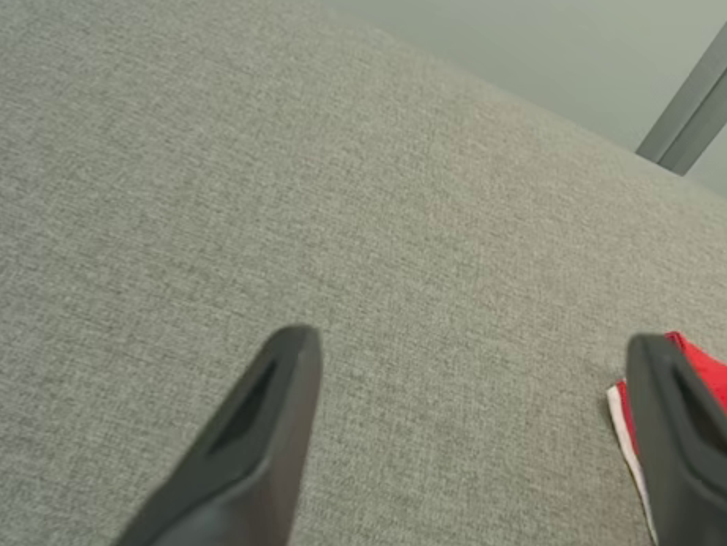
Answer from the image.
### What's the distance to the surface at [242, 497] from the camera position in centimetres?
The depth is 8.3 cm.

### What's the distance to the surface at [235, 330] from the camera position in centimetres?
The depth is 23.0 cm.

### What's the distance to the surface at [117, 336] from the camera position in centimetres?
The depth is 21.5 cm.

